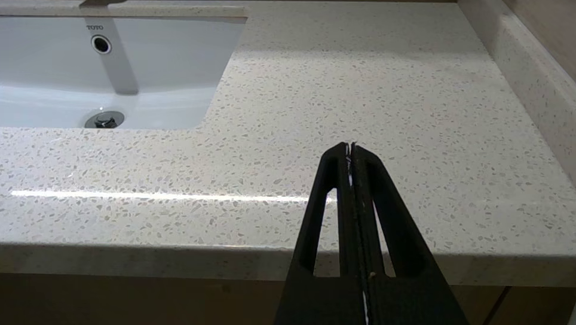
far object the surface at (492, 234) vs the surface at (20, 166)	the surface at (20, 166)
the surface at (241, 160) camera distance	30.9 cm
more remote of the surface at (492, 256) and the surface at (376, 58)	the surface at (376, 58)
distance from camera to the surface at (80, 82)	66.4 cm
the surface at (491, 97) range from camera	34.9 cm
